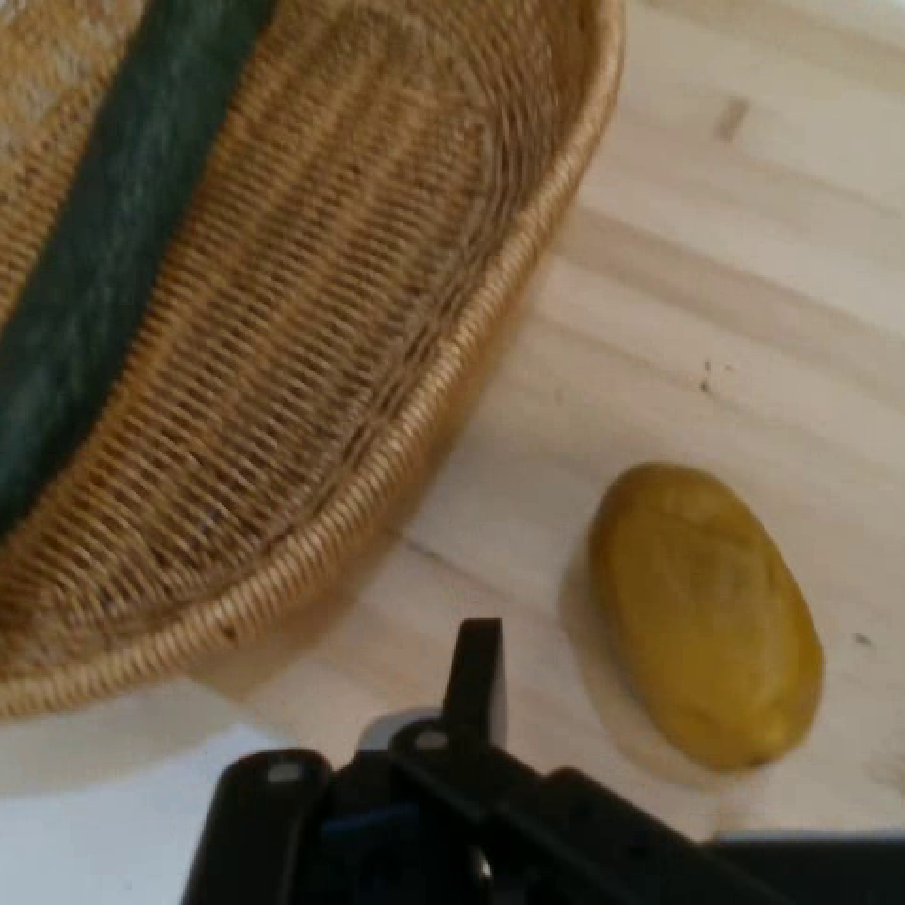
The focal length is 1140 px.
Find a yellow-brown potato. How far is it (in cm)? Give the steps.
Location: (696, 589)
Edge pixels: (639, 465), (772, 757)
Apparent size = √((772 - 639)² + (757 - 465)²) = 321 px
Physical size ≈ 8.7 cm
Distance = focal length × physical size / apparent size = 1140 × 8.7 / 321 = 30.9 cm
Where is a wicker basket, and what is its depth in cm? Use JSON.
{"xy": [402, 151], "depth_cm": 42.2}
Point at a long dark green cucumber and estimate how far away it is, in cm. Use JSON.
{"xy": [38, 394], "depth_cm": 31.4}
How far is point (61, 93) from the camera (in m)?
0.438
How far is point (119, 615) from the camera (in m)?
0.354
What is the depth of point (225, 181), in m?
0.420
